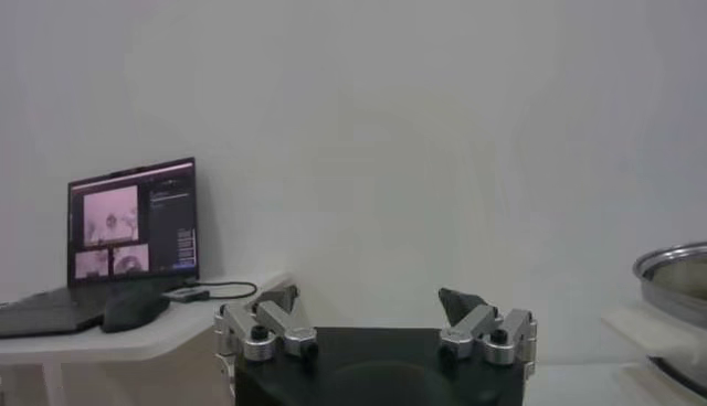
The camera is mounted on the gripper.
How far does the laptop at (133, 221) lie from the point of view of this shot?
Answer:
29.7 in from the camera.
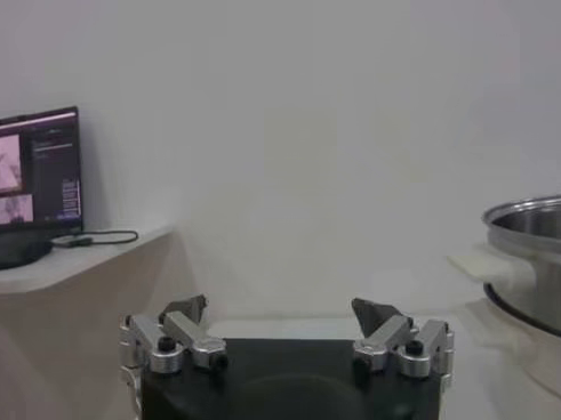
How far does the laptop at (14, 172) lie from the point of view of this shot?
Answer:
29.4 in from the camera.
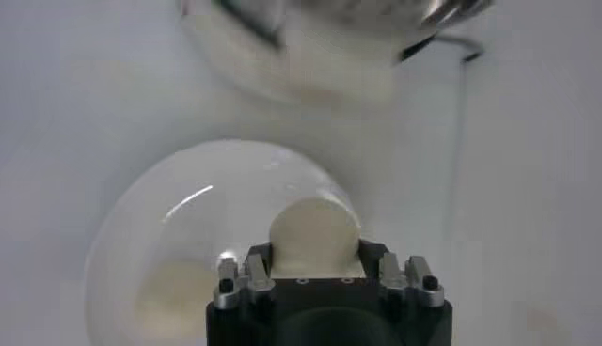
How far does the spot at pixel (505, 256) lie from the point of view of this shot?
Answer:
19.2 in from the camera.
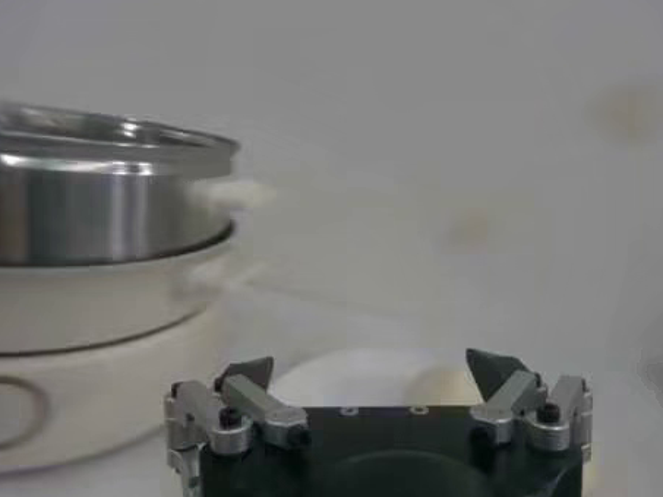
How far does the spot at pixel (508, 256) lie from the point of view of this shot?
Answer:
24.7 in from the camera.
